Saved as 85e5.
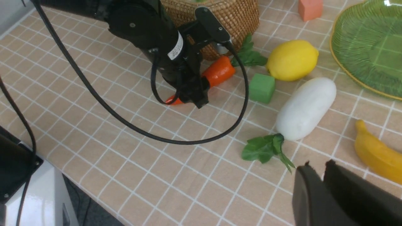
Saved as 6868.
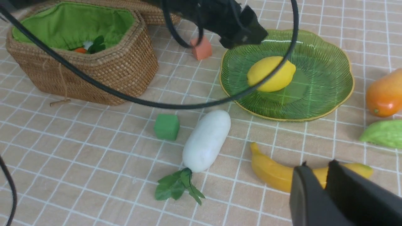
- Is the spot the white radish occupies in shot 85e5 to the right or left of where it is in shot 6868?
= right
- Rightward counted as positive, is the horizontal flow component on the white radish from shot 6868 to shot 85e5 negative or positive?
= positive
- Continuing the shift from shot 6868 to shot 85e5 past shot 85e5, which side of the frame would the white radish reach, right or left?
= right
